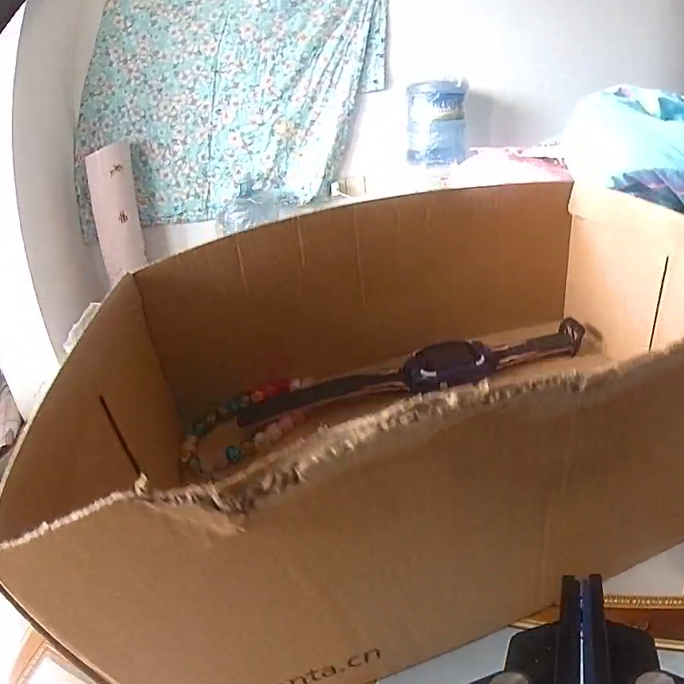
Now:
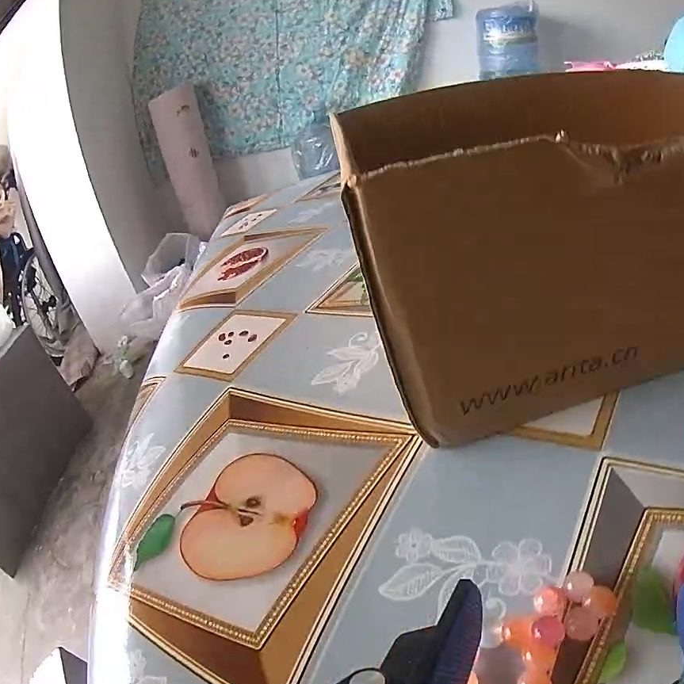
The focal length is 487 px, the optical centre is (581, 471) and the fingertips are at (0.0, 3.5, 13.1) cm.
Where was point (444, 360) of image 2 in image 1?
out of view
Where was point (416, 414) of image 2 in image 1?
out of view
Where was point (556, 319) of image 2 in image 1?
[250, 651]
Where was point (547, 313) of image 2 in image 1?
[234, 650]
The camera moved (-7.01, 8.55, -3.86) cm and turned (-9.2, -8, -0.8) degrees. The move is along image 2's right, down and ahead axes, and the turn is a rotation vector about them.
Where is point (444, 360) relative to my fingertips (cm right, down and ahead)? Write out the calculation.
Match in image 1: out of view, so can't triangulate
Depth by eye ≈ 15.8 cm
Right of the camera ≈ -4.7 cm
Down from the camera ≈ -3.8 cm
Offset = (right, down, depth) − fingertips = (-4.7, -3.8, 15.8) − (0.0, 3.5, 13.1) = (-4.7, -7.3, 2.7) cm
If I closed now, would that point be between the fingertips? no
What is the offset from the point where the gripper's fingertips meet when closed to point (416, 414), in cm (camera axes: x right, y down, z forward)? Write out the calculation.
Match in image 1: out of view, so can't triangulate
Depth by eye ≈ 17.3 cm
Right of the camera ≈ -6.1 cm
Down from the camera ≈ -2.1 cm
Offset = (right, down, depth) − fingertips = (-6.1, -2.1, 17.3) − (0.0, 3.5, 13.1) = (-6.1, -5.6, 4.2) cm
If I closed now, would that point be between the fingertips? no
